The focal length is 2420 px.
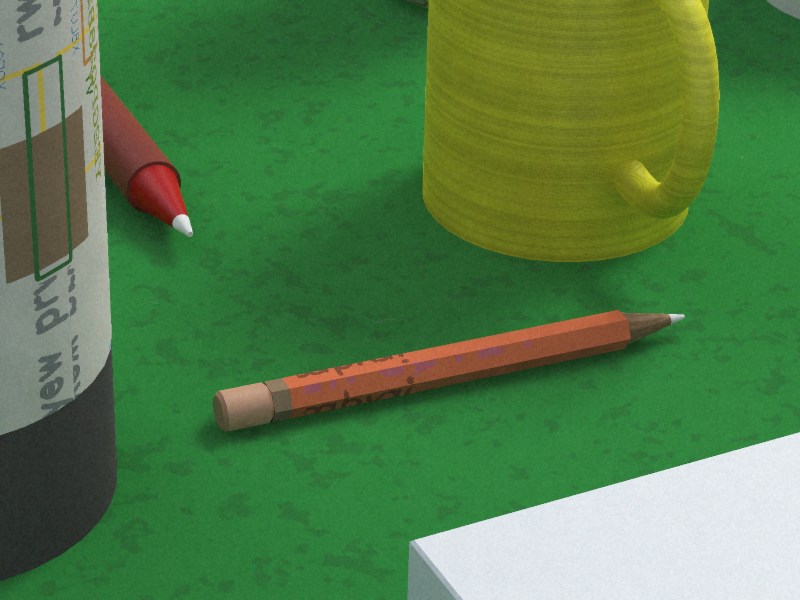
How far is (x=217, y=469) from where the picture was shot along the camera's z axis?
0.600m

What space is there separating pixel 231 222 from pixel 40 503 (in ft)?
0.551

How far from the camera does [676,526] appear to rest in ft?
1.757

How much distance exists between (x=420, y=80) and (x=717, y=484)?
10.75 inches

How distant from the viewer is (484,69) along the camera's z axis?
2.194 ft

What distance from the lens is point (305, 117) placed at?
2.508 feet

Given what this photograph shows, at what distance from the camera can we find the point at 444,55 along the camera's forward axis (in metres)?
0.681

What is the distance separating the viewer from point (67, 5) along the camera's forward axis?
0.507 meters

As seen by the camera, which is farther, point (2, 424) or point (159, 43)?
point (159, 43)

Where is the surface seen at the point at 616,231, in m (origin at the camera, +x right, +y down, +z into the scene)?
(0.062, -0.019, 0.689)

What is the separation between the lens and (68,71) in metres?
0.514

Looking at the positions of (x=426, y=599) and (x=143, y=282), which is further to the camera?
(x=143, y=282)

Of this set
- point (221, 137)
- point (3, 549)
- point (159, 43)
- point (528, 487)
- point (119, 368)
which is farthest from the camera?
point (159, 43)

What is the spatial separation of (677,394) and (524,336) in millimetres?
43

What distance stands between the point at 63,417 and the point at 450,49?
0.599ft

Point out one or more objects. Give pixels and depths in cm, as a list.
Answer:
- pencil (432, 368): 62.7 cm

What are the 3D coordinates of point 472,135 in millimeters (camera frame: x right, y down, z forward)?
(20, -46, 682)

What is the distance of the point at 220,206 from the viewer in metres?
0.714
